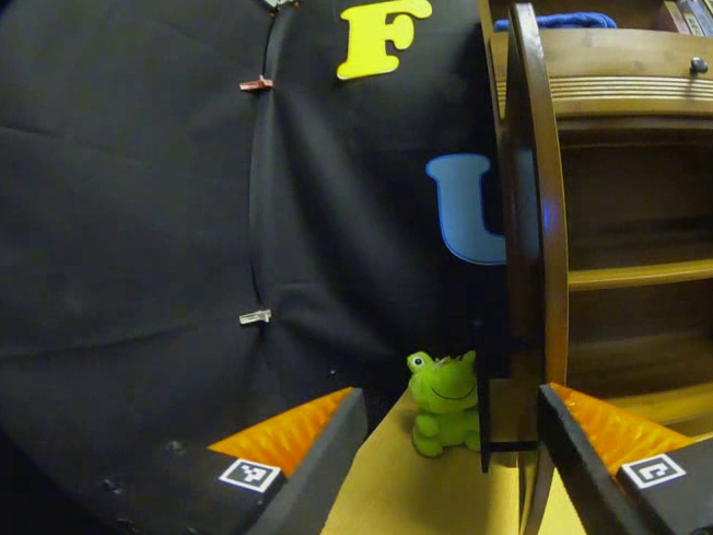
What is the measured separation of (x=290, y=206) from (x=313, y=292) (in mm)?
278

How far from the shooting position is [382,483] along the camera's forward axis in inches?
20.50

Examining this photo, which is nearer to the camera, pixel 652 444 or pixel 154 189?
pixel 652 444

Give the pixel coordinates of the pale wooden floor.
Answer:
(417, 528)

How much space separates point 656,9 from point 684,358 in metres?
1.03

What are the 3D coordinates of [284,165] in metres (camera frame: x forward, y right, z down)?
(0.933, -0.212, -0.312)

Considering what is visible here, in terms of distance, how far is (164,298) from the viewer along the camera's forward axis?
66.4 cm

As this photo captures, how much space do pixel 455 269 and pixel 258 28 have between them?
1.03m

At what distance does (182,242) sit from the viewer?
0.71 metres

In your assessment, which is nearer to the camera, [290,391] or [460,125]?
[460,125]

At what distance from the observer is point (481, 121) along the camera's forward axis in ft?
2.47

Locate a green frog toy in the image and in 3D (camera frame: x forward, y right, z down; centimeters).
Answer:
(442, 399), at (55.8, 13.4, 26.5)

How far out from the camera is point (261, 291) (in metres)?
0.95

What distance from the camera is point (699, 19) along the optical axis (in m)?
0.27

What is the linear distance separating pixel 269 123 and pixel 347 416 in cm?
97.6

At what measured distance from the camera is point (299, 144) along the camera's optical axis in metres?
0.92

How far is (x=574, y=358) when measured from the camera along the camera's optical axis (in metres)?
0.66

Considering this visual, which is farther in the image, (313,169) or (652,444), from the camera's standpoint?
(313,169)

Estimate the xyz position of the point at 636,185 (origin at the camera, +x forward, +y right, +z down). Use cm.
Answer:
(54.9, 59.0, -18.9)
